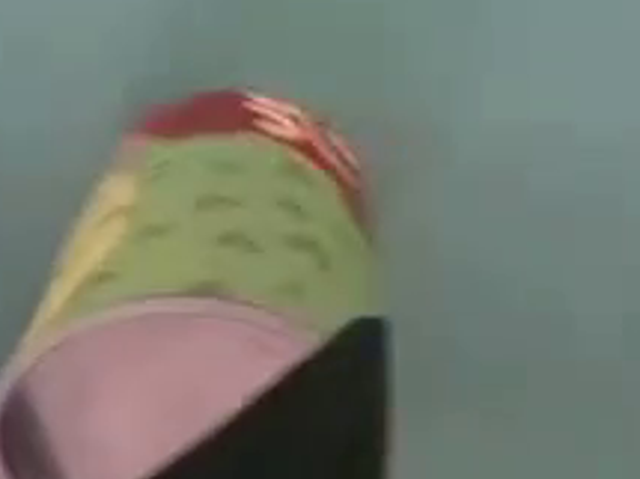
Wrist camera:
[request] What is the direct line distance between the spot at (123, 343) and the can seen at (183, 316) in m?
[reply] 0.010 metres.
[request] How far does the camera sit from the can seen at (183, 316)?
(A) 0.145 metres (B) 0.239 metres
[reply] A
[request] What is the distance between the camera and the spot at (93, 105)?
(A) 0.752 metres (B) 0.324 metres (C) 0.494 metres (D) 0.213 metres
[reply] D
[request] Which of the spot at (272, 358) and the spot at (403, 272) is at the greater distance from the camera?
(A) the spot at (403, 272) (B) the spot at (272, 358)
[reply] A
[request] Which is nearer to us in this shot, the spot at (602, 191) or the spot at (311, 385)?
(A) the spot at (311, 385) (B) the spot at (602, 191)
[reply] A
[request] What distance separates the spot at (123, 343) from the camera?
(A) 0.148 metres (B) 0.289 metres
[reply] A
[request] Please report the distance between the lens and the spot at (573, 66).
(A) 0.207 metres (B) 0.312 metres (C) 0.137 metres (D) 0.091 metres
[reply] A
